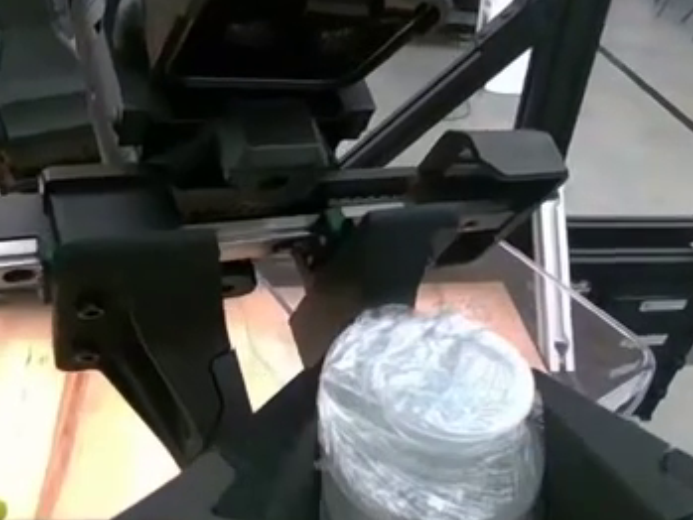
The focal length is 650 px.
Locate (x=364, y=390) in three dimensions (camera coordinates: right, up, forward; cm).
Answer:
(0.3, -1.8, 8.8)

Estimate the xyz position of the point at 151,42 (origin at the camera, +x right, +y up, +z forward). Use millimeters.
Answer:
(-36, 40, 121)

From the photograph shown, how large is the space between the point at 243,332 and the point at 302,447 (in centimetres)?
40.8

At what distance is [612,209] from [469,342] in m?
2.488

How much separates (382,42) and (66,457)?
347 mm

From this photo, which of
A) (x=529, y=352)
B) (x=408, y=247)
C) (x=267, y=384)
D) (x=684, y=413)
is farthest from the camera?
(x=684, y=413)

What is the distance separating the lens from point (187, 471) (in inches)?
2.75

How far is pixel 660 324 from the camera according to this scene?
0.593 metres

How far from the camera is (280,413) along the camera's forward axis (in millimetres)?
86

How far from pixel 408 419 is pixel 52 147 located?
0.384 meters

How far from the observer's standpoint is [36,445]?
1.269 ft

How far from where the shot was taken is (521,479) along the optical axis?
0.267ft

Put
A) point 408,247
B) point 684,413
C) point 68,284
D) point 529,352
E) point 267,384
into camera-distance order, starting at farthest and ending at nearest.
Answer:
point 684,413 > point 529,352 > point 267,384 > point 408,247 > point 68,284

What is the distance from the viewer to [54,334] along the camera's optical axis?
13.7cm

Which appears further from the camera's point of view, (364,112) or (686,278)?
(686,278)

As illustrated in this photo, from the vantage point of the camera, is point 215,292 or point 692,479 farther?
point 215,292

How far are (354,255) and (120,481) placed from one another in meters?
0.289

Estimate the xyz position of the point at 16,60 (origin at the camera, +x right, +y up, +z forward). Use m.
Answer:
(-0.199, 0.120, 0.399)

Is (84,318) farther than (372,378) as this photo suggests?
Yes

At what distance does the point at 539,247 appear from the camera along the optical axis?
49.5 cm

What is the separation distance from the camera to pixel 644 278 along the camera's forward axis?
56.6cm

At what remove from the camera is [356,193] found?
165mm

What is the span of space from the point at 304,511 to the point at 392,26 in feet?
0.287
